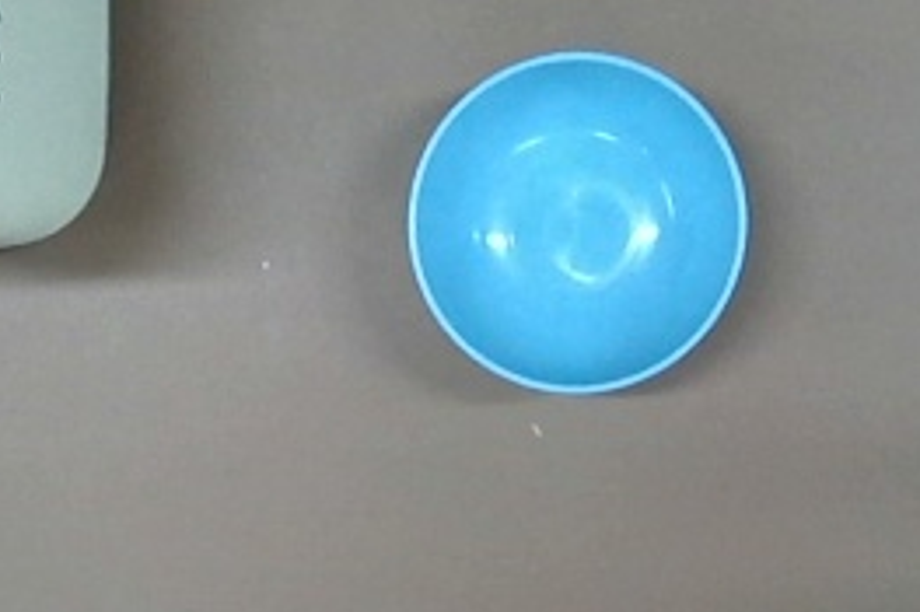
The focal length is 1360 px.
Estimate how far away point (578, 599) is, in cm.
61.6
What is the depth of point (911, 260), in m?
0.595
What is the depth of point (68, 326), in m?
0.606
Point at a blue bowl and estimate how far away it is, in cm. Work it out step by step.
Location: (582, 208)
Edge pixels: (578, 54), (578, 393)
Span in the image = 393 - 54 = 339 px
Physical span ≈ 13.9 cm
Distance from the camera = focal length * physical span / span in the image = 1360 * 13.9 / 339 = 55.8 cm
